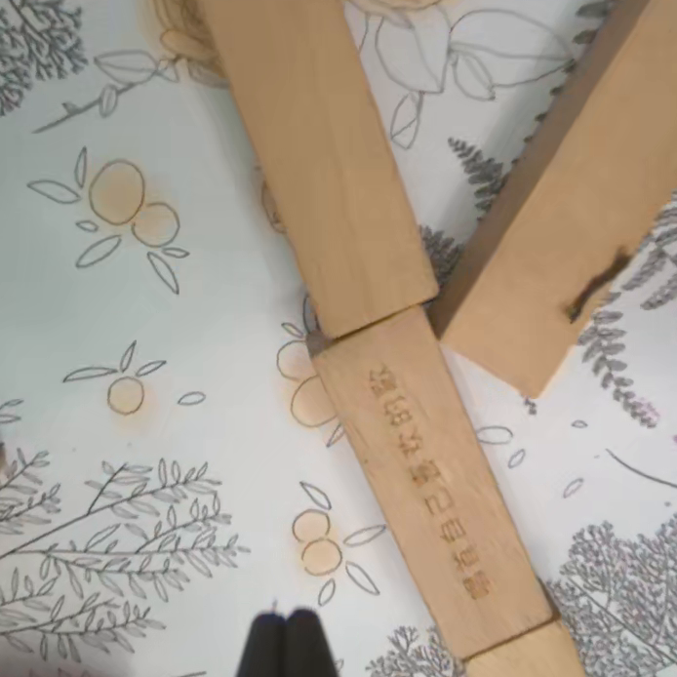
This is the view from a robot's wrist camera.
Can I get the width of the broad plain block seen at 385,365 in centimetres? 2.3
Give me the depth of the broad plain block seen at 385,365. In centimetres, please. 13.2
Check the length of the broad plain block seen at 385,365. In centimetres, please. 7.4
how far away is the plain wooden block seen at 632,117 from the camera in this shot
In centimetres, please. 12.5
